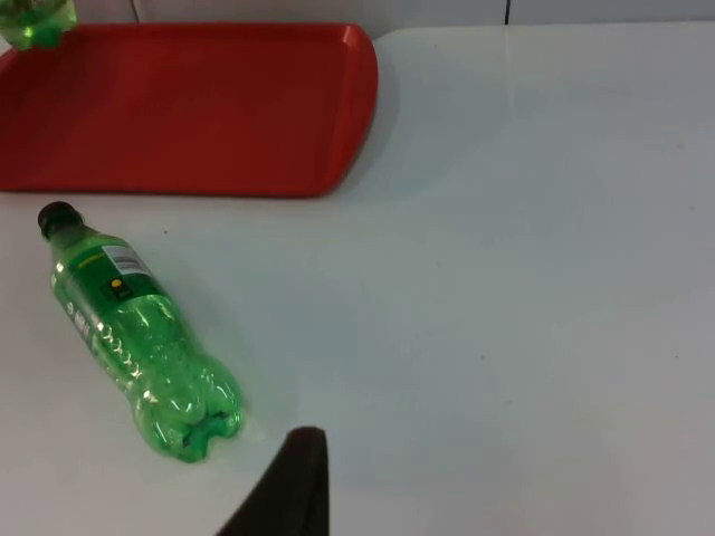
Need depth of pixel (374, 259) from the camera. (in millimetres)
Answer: 523 mm.
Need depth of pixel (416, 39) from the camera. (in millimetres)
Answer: 715 mm.
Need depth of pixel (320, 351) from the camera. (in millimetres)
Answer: 471 mm.
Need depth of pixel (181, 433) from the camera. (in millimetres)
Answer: 398 mm.
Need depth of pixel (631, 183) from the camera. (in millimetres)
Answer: 558 mm.
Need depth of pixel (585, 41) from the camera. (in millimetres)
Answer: 692 mm.
